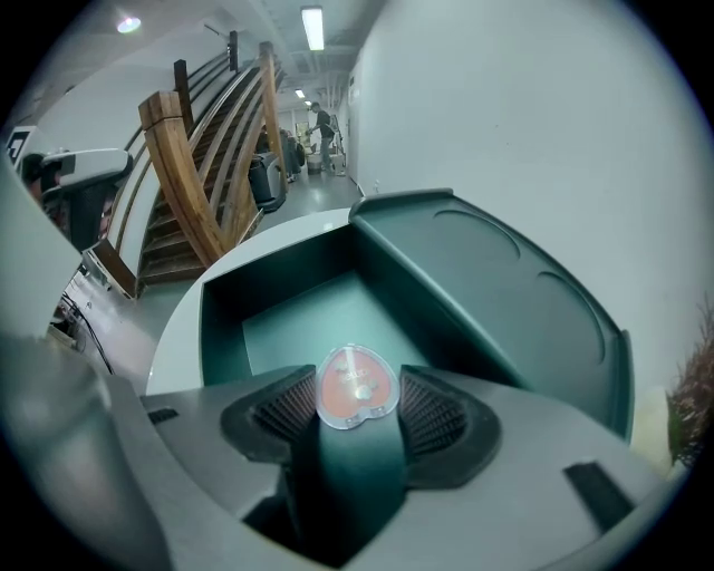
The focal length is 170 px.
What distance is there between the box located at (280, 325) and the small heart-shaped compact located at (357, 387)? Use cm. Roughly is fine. 8
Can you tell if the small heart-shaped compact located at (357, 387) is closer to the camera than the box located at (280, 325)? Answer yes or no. Yes
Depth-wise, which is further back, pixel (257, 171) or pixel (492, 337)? pixel (257, 171)
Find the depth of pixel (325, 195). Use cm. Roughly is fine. 234
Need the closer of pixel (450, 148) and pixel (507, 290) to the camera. pixel (507, 290)
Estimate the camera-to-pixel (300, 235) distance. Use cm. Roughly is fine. 24
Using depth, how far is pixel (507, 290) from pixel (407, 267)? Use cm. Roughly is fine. 6
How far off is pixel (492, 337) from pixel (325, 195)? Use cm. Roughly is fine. 270
